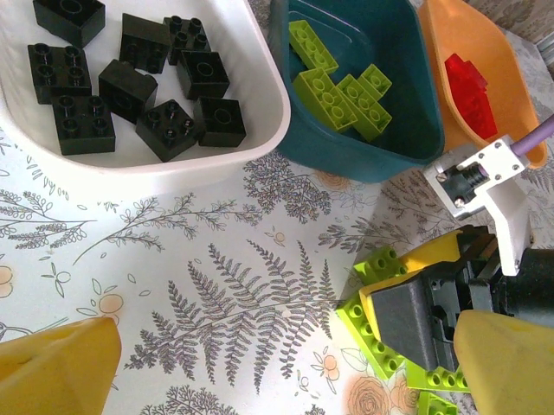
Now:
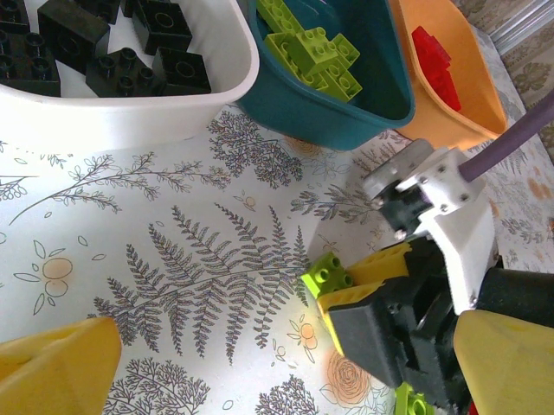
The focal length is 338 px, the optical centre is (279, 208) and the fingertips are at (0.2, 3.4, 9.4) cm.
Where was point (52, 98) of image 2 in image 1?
[111, 170]
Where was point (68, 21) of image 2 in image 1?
[123, 84]
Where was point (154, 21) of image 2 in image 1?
[196, 71]
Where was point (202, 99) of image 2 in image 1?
[238, 157]
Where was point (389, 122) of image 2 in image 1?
[415, 161]
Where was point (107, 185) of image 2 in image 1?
[153, 226]
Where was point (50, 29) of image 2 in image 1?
[108, 89]
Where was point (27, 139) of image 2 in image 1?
[87, 191]
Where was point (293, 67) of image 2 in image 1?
[324, 104]
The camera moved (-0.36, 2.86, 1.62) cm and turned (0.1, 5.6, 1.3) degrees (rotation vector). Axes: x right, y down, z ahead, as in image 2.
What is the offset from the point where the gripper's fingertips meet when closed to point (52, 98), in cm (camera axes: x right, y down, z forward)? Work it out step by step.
Match in image 1: (111, 170)
Lens distortion: small
With the camera's turn undone = (111, 170) rotated by (-0.1, -5.6, -1.3) degrees = (67, 173)
Disparity in y = 173 - 98 = 75 px
Pixels from centre = 173 - 208 = -35 px
Depth = (focal length × move down - pixels from centre × move ahead) / disparity = (338 × 2.86 - (-35) × 1.62) / 75 = (966.68 - (-56.7)) / 75 = 1023.38 / 75 = 13.6 cm
Right of the camera ≈ -9.3 cm
Down from the camera ≈ -4.5 cm
From the fingertips = (right, down, depth) - fingertips = (-9.3, -4.5, 13.6) - (0.2, 3.4, 9.4) = (-9.5, -7.9, 4.2) cm
If I closed now, would that point be between the fingertips? no
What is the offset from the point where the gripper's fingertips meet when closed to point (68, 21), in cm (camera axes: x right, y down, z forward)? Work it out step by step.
Match in image 1: (123, 84)
Lens distortion: small
With the camera's turn undone = (123, 84) rotated by (-0.1, -5.6, -1.3) degrees = (78, 82)
Disparity in y = 82 - 21 = 61 px
Pixels from centre = 82 - 208 = -126 px
Depth = (focal length × move down - pixels from centre × move ahead) / disparity = (338 × 2.86 - (-126) × 1.62) / 61 = (966.68 - (-204.12)) / 61 = 1170.8 / 61 = 19.2 cm
Right of the camera ≈ -12.2 cm
Down from the camera ≈ -10.8 cm
From the fingertips = (right, down, depth) - fingertips = (-12.2, -10.8, 19.2) - (0.2, 3.4, 9.4) = (-12.4, -14.2, 9.8) cm
If I closed now, would that point be between the fingertips? no
